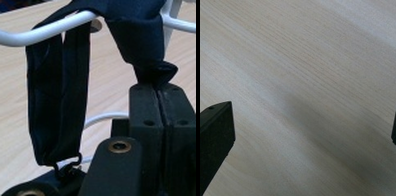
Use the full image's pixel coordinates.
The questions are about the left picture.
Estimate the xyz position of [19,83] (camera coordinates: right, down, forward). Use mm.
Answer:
(-93, -17, 352)

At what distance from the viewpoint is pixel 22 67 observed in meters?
0.371

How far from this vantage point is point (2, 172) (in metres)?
0.271

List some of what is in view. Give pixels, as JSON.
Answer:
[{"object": "dark navy fabric strap", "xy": [59, 89]}]

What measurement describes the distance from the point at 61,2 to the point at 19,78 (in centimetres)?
19.9

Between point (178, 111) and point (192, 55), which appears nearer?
point (178, 111)

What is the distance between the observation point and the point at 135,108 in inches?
3.74

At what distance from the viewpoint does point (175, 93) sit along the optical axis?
110mm

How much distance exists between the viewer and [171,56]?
420 mm

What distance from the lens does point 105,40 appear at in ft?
1.411

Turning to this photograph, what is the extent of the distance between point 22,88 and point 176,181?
0.951 ft

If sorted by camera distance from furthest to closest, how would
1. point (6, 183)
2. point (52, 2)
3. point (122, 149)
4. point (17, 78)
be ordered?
point (52, 2) > point (17, 78) > point (6, 183) > point (122, 149)

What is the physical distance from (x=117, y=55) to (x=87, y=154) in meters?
0.175

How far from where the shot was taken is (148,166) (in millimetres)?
85

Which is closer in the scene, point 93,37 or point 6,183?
point 6,183

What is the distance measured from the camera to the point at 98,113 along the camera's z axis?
0.329m

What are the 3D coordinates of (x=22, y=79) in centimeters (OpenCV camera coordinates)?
(-9.2, -2.2, 35.7)
